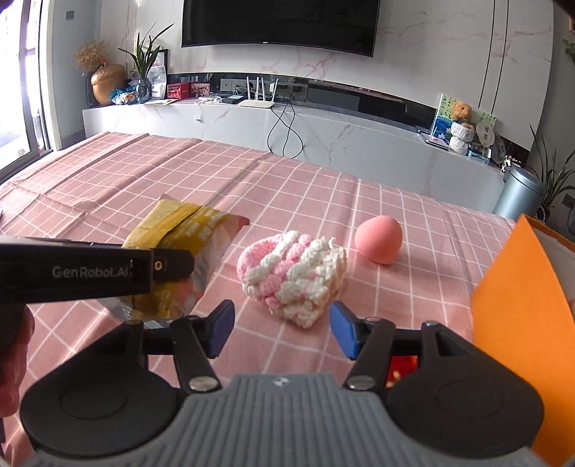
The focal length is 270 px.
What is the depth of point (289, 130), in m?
1.39
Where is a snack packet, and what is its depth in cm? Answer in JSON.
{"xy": [204, 231], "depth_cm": 18.9}
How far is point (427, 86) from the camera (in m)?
1.19
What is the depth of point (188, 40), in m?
1.32
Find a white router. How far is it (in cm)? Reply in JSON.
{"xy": [250, 102], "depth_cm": 142.9}
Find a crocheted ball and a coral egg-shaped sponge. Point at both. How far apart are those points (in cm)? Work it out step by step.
Crocheted ball: pixel (292, 273), depth ≈ 21.8 cm
Coral egg-shaped sponge: pixel (380, 235), depth ≈ 26.4 cm
Difference across the image ≈ 9.7 cm
Depth difference = 26.4 − 21.8 = 4.6 cm
Straight-line distance = √(difference across the image² + depth difference²) = √(9.7² + 4.6²) = 10.7 cm
